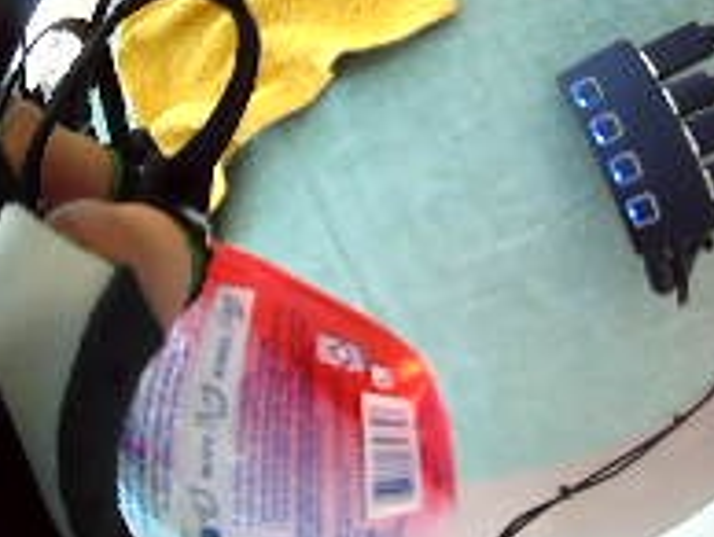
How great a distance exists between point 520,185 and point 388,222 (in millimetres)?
72

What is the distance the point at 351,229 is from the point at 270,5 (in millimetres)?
154

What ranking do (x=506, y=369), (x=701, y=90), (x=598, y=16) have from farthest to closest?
(x=506, y=369) > (x=598, y=16) > (x=701, y=90)

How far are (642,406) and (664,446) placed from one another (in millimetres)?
64

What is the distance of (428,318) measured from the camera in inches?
6.64

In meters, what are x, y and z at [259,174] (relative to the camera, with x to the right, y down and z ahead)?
(-0.067, -0.058, 0.190)

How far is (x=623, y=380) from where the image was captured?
122mm

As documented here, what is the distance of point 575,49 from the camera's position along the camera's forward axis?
91 mm

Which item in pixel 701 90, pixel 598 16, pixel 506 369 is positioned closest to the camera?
pixel 701 90

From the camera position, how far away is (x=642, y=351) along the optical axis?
0.113 meters

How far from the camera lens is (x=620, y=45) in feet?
0.215

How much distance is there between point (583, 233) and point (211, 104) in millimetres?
238

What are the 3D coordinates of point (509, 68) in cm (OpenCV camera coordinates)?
(6.9, -9.8, 11.1)

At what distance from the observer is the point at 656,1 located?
0.055 m

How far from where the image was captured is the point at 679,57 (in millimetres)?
47

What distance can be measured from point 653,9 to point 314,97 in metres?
0.206

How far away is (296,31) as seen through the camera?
0.452ft

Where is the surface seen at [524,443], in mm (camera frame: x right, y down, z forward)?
(105, 129, 168)

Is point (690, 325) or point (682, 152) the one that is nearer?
point (682, 152)

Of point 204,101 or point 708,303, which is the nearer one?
point 708,303

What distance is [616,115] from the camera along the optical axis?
79 mm

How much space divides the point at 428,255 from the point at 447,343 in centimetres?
5.5

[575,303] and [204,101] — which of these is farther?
[204,101]
